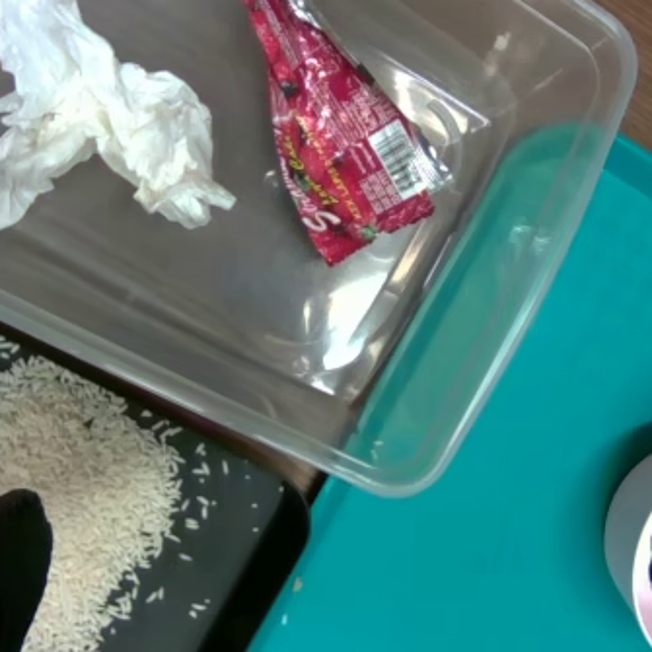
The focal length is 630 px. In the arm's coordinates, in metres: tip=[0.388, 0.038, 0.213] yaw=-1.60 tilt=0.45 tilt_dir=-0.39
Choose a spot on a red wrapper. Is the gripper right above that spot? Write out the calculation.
Red wrapper: pixel (359, 172)
Spot straight below the gripper: (275, 354)
Offset right in the picture ≈ 0.036 m
Offset up in the picture ≈ 0.086 m
Picture right, in the arm's axes = (cos(yaw), sin(yaw)) = (cos(-1.60), sin(-1.60)) = (-0.029, -1.000)
Picture up, in the arm's axes = (-sin(yaw), cos(yaw)) = (1.000, -0.029)
Move = offset right · picture right + offset up · picture up = 0.036 · (-0.029, -1.000) + 0.086 · (1.000, -0.029) = (0.085, -0.038) m
Goal = tip + move = (0.388, 0.038) + (0.085, -0.038) = (0.473, 0.000) m
Distance to move = √(0.085² + (-0.038)²) = 0.093 m
Lined up (within 0.02 m)? 0.093 ≥ 0.02, so no
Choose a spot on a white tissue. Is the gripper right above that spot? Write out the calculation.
White tissue: pixel (86, 106)
Spot straight below the gripper: (275, 354)
Offset right in the picture ≈ -0.076 m
Offset up in the picture ≈ 0.103 m
Picture right, in the arm's axes = (cos(yaw), sin(yaw)) = (cos(-1.60), sin(-1.60)) = (-0.029, -1.000)
Picture up, in the arm's axes = (-sin(yaw), cos(yaw)) = (1.000, -0.029)
Move = offset right · picture right + offset up · picture up = -0.076 · (-0.029, -1.000) + 0.103 · (1.000, -0.029) = (0.105, 0.073) m
Goal = tip + move = (0.388, 0.038) + (0.105, 0.073) = (0.493, 0.111) m
Distance to move = √(0.105² + 0.073²) = 0.128 m
Lined up (within 0.02 m)? 0.128 ≥ 0.02, so no
